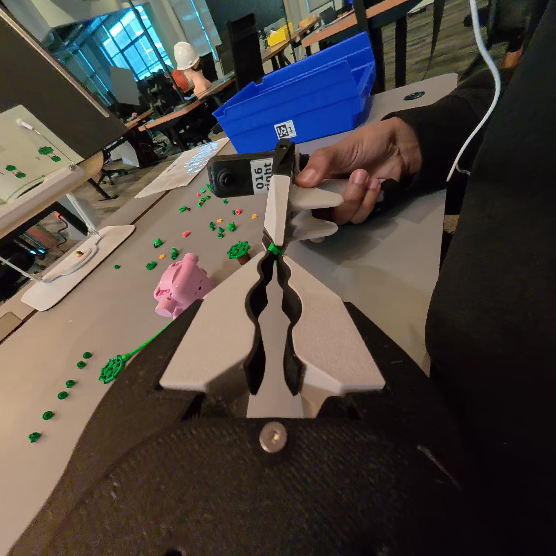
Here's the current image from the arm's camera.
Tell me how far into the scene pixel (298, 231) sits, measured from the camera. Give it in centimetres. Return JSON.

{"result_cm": 19.8}

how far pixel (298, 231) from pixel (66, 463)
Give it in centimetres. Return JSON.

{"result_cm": 27.9}

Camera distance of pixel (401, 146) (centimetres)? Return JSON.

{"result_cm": 22.9}

